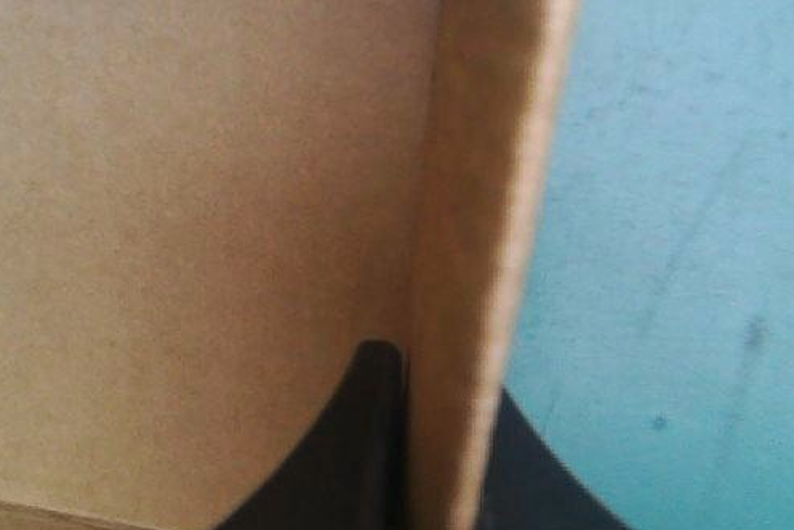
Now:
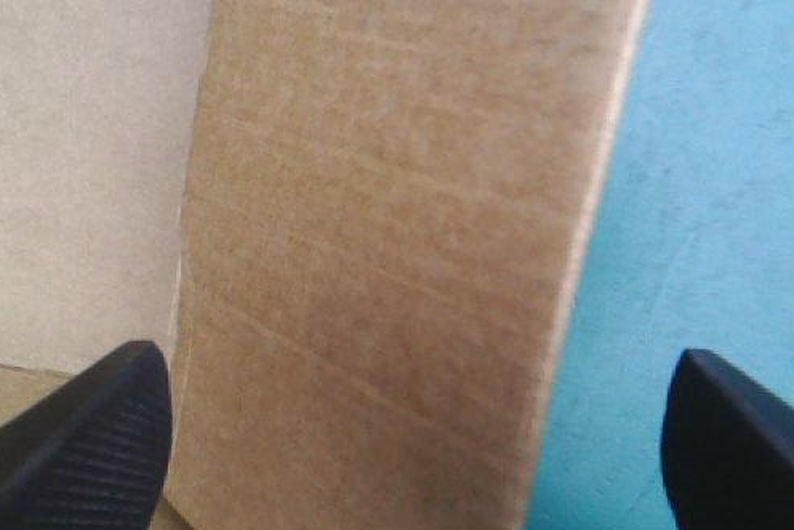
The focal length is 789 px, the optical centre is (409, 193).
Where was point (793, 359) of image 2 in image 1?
[638, 336]
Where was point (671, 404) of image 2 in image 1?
on the gripper
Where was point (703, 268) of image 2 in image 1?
[546, 261]
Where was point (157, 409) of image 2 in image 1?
on the gripper
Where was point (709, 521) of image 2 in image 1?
on the gripper
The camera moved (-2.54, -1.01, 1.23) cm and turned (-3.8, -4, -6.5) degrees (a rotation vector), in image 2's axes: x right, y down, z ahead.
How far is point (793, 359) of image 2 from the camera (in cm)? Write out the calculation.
Match in image 1: (638, 336)
Lens distortion: small
Without the rotation = (638, 336) rotated by (3.8, 4, 6.5) degrees = (681, 313)
Shift in x = 681 − 793 = -112 px
Pixels from centre = 681 − 409 = 272 px
Depth = (focal length × move right − pixels from centre × move ahead) / shift = (789 × (-2.54) − 272 × 1.23) / (-112) = (-2004.06 − 334.56) / (-112) = -2338.62 / (-112) = 20.9 cm
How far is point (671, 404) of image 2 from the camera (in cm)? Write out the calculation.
Match in image 1: it moves with the camera, so can't triangulate
Depth by eye ≈ 11.9 cm
